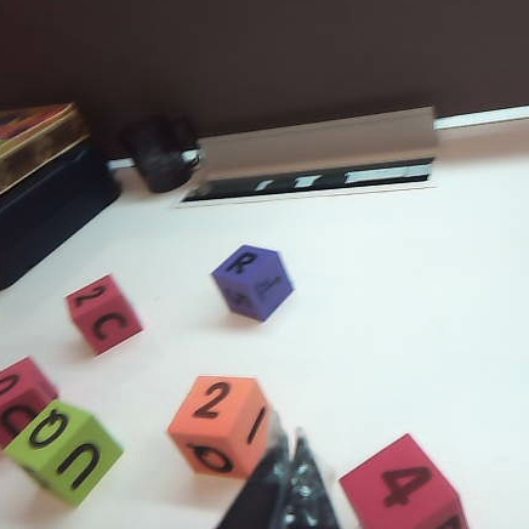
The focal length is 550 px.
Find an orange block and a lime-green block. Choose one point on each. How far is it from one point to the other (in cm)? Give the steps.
Orange block: at (220, 425), depth ≈ 37.9 cm
Lime-green block: at (63, 449), depth ≈ 40.4 cm
Difference across the image ≈ 12.2 cm
Depth difference = 40.4 - 37.9 = 2.5 cm
Distance = √(difference across the image² + depth difference²) = √(12.2² + 2.5²) = 12.5 cm
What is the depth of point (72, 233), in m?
0.815
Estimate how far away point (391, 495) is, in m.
0.306
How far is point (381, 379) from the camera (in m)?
0.441
